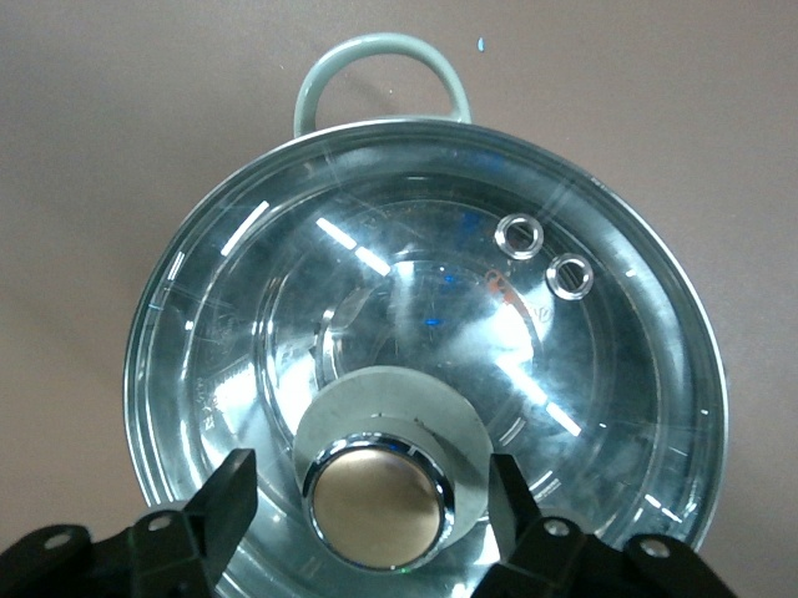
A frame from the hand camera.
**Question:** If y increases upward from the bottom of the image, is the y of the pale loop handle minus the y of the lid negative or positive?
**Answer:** positive

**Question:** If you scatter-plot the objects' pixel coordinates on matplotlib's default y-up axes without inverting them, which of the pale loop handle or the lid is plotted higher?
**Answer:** the lid

